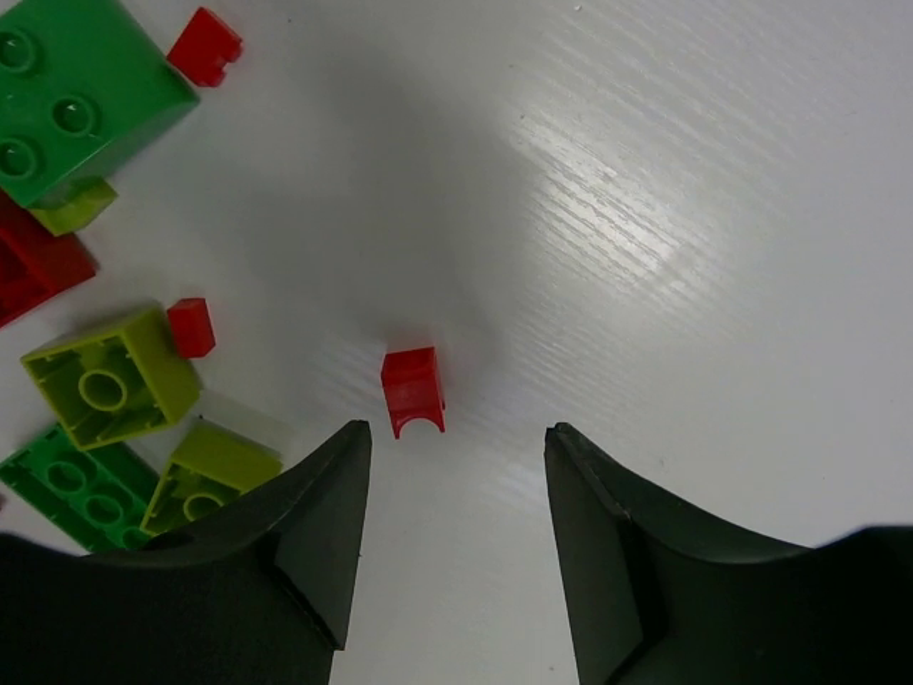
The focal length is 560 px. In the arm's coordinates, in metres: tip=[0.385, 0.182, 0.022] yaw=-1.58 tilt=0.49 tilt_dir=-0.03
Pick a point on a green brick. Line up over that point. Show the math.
Green brick: pixel (116, 381)
Where the gripper would land: (456, 375)
Error right in the picture ≈ -0.101 m
Error up in the picture ≈ 0.006 m
Picture right, in the arm's axes = (cos(yaw), sin(yaw)) = (cos(-1.58), sin(-1.58)) = (-0.009, -1.000)
Picture up, in the arm's axes = (-sin(yaw), cos(yaw)) = (1.000, -0.009)
Move = error right × picture right + error up × picture up = -0.101 × (-0.009, -1.000) + 0.006 × (1.000, -0.009) = (0.007, 0.101) m
Goal = tip + move = (0.385, 0.182) + (0.007, 0.101) = (0.392, 0.283) m
Length of the move = √(0.007² + 0.101²) = 0.101 m
Already lined up (within 0.02 m)? 0.101 ≥ 0.02, so no
